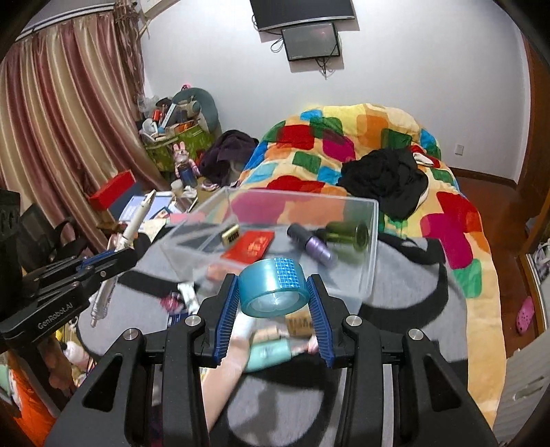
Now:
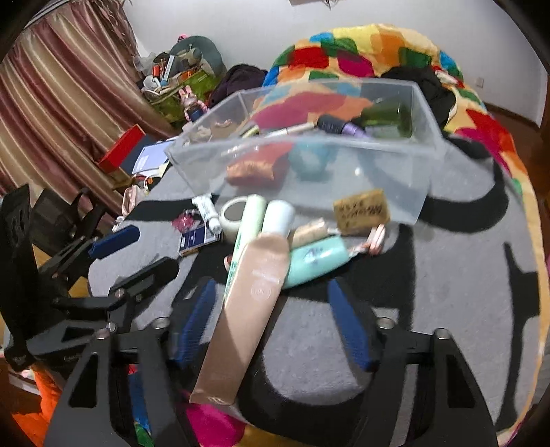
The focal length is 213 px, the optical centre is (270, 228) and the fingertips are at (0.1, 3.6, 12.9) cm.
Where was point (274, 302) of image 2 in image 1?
[236, 380]
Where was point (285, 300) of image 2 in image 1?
[244, 378]
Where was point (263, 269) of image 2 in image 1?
[231, 358]
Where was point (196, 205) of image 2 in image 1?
[181, 291]
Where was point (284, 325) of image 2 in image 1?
[243, 395]
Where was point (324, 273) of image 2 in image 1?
[272, 365]
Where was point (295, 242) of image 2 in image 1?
[254, 340]
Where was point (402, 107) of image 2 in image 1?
[360, 226]
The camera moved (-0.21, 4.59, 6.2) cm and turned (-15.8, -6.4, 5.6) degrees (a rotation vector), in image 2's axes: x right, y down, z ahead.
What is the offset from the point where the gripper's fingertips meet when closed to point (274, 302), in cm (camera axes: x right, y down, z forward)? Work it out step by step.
Match in image 1: (236, 380)
Lens distortion: too large to triangulate
Estimated depth: about 13.0 cm
Right of the camera: about 0.3 cm
Down from the camera: about 4.7 cm
From the fingertips = (right, down, depth) - fingertips = (0.3, 4.7, 13.0) - (0.1, 3.6, 12.9) = (0.2, 1.1, 0.1) cm
Is that point where the fingertips would close? maybe
